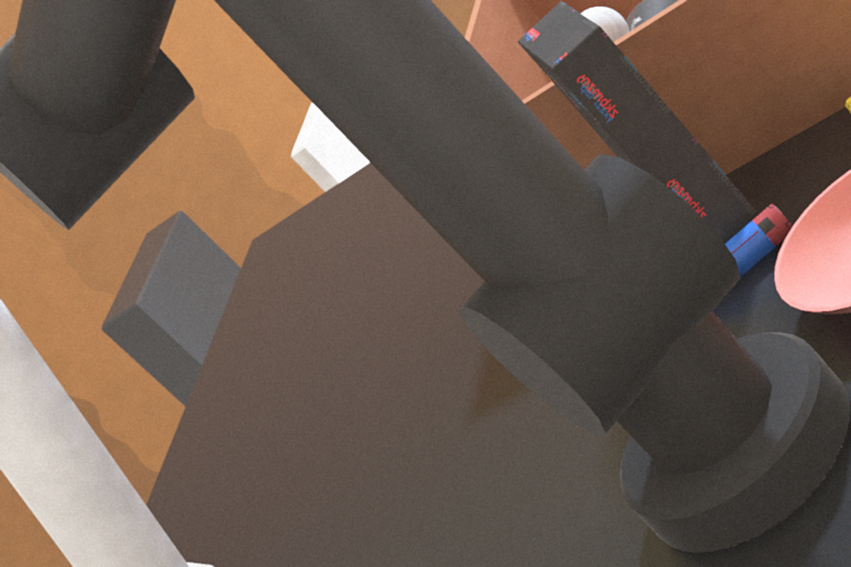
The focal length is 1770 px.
Pixel 558,390 and pixel 731,97: which of them is farther from the lens?
=> pixel 731,97
The box at 633,115 is how far from the camera?
=> ~103.9 centimeters
Find out if pixel 627,0 is farther than 70 centimeters from the camera
Write 1 for yes and 0 for no.
=> 1
Q: distance between the box at 633,115 and pixel 210,68?
=> ~258.2 centimeters
Which is nearer in depth, pixel 810,139 or pixel 693,488?
=> pixel 693,488
Kindly provide the distance between pixel 693,488 and pixel 697,163.
=> ~25.0 centimeters
depth from camera for pixel 210,68
=> ~353.9 centimeters
